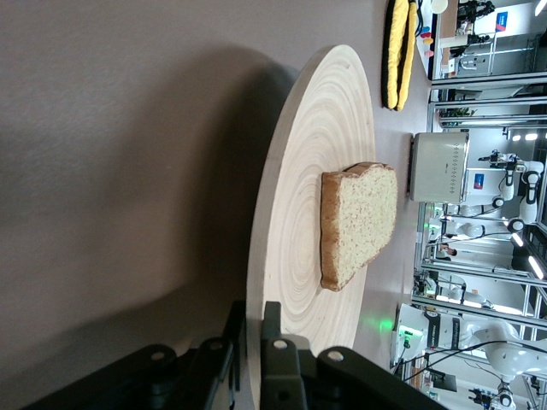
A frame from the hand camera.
What's the camera depth reading for the plate seen at (x=299, y=171), in inches? 9.5 inches
Estimate the camera's range to the toast seen at (x=359, y=222). Measure in inches. 12.9 inches
Is distance camera to the spot at (x=153, y=354) smaller than 7 inches? Yes
Hey, which is nearer the camera, the spot at (x=233, y=22) or the spot at (x=71, y=276)? The spot at (x=71, y=276)
If I'm looking through this camera, how far away is the spot at (x=223, y=358), in inches? 4.4 inches
State how much farther from the camera the spot at (x=321, y=178) is than the spot at (x=53, y=307). Measure in inches. 6.7 inches
Estimate the distance from the camera to the spot at (x=409, y=183). Measure in inches. 48.0 inches
What is the distance between the toast seen at (x=359, y=222) and the spot at (x=53, y=307), measured point to point, in inches? 10.5 inches
